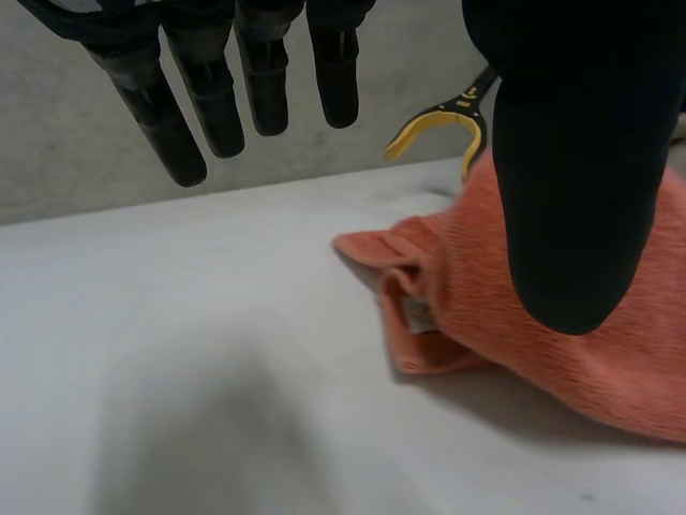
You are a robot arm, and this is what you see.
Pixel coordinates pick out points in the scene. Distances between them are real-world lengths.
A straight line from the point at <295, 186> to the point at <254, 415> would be 525 mm long.
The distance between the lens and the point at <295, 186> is 743 mm.
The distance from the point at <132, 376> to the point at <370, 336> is 183 mm.
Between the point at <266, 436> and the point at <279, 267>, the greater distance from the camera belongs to the point at <279, 267>.
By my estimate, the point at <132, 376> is 311 mm from the camera.
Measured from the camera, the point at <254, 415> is 273 mm away.
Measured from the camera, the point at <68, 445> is 259 mm away.
